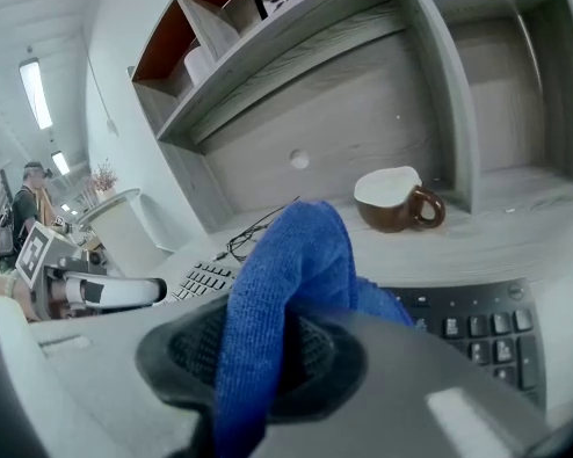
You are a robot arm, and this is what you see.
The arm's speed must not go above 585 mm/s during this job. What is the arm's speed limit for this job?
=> The arm's speed limit is 585 mm/s.
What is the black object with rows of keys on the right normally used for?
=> Typing on a computer
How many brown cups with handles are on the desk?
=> There is one brown cup on the desk.
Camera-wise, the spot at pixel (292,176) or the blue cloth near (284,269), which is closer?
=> the blue cloth near (284,269)
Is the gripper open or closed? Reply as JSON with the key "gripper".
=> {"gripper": "closed"}
